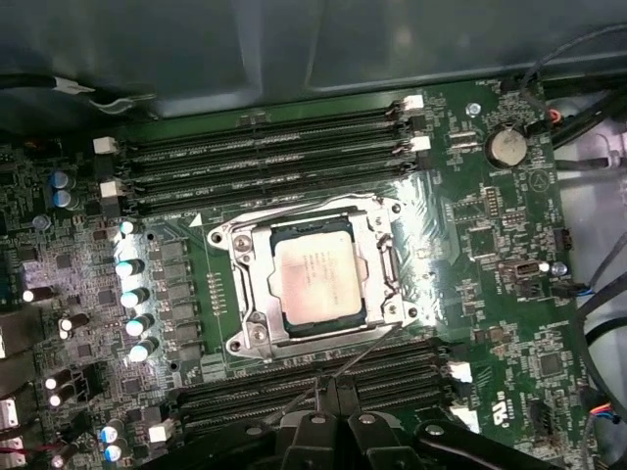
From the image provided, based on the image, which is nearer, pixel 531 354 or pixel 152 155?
pixel 152 155

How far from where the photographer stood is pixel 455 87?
0.210 meters

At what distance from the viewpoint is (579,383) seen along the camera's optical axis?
218mm

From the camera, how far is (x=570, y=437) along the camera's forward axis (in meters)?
0.217

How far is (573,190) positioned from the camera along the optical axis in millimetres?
234

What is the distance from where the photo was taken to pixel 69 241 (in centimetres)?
18.9

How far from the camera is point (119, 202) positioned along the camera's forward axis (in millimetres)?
176

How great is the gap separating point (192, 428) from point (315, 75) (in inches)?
7.11

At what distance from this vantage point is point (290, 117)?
0.200 metres

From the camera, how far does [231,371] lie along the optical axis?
0.648ft

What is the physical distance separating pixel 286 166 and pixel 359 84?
56 millimetres

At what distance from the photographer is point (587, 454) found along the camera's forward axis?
0.217 m

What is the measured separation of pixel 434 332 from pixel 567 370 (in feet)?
0.272

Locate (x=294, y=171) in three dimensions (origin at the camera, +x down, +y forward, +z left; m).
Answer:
(-0.034, 0.199, 0.009)

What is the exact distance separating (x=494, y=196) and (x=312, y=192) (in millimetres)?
101

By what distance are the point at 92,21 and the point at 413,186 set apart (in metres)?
0.156

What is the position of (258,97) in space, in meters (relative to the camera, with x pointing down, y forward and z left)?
(-0.070, 0.193, 0.026)

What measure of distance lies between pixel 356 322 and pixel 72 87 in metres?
0.161

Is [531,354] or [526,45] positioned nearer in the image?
[526,45]

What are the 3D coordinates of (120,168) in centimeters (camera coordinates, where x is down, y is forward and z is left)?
(-3.3, 17.9, 8.8)
